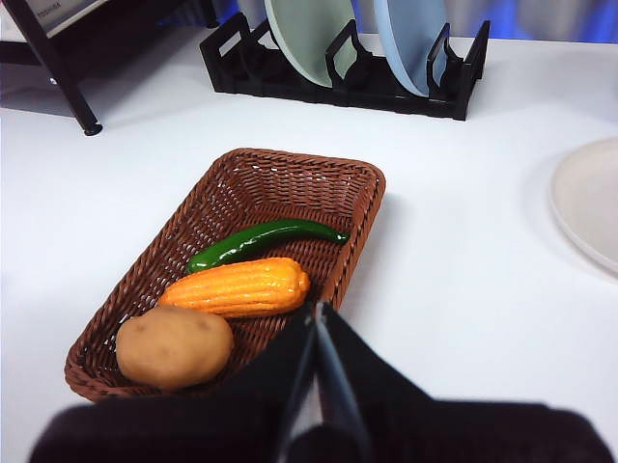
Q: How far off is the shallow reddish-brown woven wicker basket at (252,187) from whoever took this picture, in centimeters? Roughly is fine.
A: 50 cm
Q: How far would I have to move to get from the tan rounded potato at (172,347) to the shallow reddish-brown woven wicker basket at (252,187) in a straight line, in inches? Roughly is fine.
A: 9 in
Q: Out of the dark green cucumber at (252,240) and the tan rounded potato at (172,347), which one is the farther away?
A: The dark green cucumber
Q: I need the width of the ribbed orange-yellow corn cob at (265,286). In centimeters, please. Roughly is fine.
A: 5 cm
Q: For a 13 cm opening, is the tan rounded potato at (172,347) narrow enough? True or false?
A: True
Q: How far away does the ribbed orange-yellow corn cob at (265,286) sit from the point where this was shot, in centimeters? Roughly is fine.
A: 36 cm
